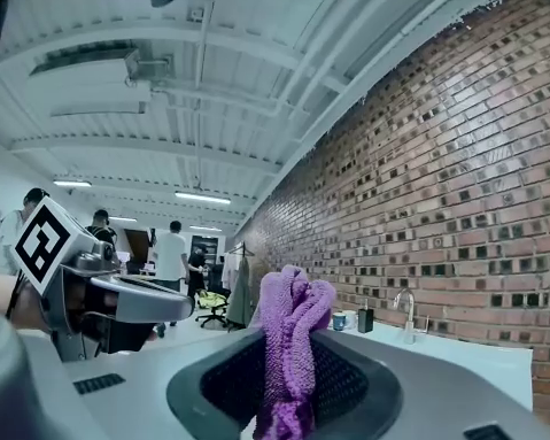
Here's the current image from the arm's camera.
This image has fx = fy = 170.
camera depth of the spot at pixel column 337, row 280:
1.1 metres
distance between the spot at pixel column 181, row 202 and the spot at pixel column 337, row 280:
4.6 metres
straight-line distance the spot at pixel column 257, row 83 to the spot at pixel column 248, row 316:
2.9 metres
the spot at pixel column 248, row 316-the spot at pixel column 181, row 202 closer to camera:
The spot at pixel column 248, row 316
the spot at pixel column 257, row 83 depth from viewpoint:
1.6 metres
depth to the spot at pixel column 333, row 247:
1.2 metres
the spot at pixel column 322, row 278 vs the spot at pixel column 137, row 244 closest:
The spot at pixel column 322, row 278
